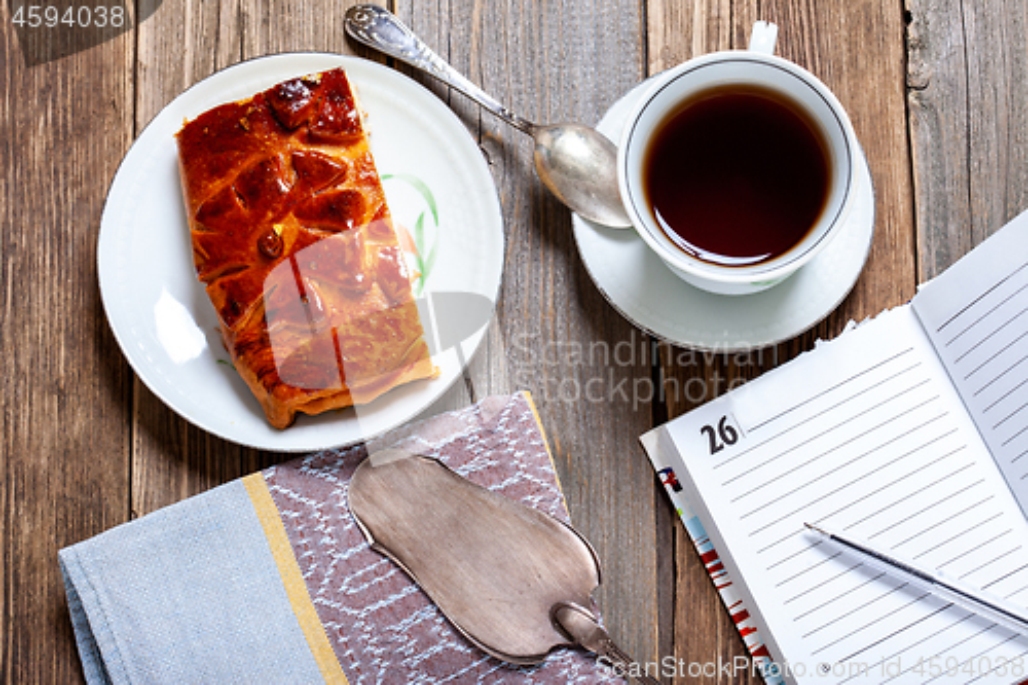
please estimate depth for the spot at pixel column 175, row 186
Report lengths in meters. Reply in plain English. In this image, the depth of the spot at pixel column 175, row 186 is roughly 0.53m.
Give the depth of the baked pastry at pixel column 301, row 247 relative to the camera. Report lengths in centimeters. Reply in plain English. Along the camera's viewing axis, the baked pastry at pixel column 301, row 247 is 50cm out.
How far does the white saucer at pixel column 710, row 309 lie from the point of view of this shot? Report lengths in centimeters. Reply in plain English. The camera is separated from the white saucer at pixel column 710, row 309 by 50cm.
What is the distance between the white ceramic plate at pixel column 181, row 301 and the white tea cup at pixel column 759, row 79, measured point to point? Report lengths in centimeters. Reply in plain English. Straight-line distance, the white ceramic plate at pixel column 181, row 301 to the white tea cup at pixel column 759, row 79: 29cm.
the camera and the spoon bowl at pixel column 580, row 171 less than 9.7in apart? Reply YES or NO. NO.
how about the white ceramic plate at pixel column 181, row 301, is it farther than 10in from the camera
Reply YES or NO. YES.
